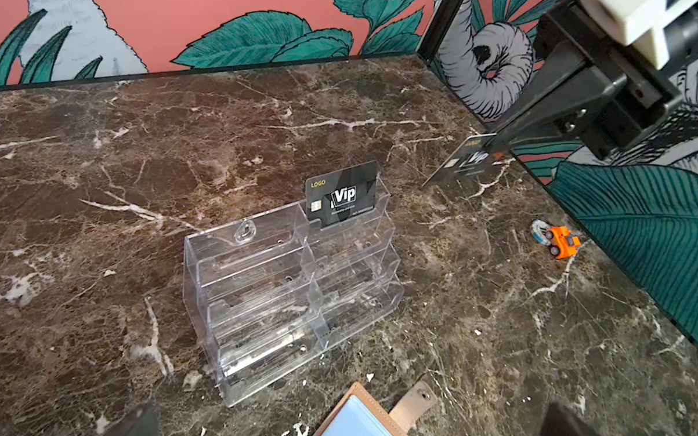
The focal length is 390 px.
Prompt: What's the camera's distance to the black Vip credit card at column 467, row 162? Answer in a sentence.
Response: The black Vip credit card at column 467, row 162 sits 296 mm from the camera.

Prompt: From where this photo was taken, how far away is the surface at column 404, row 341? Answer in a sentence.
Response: The surface at column 404, row 341 sits 421 mm from the camera.

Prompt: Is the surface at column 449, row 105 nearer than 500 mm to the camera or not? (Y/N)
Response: N.

